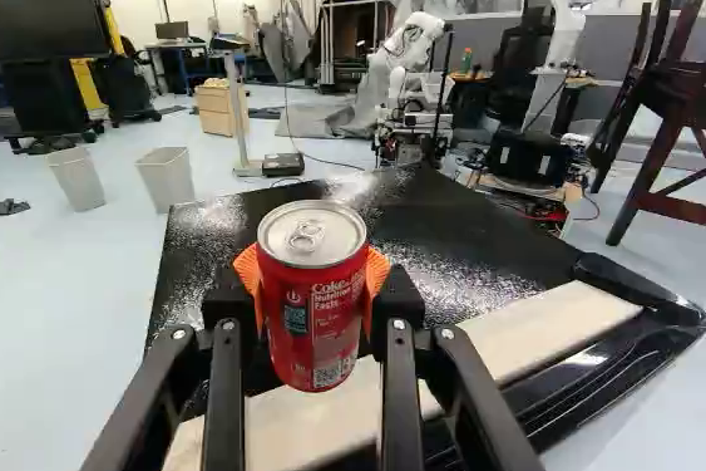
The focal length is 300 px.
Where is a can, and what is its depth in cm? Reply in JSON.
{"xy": [311, 241], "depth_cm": 14.2}
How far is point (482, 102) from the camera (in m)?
2.809
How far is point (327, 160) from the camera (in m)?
2.818
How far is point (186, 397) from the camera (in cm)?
11.7
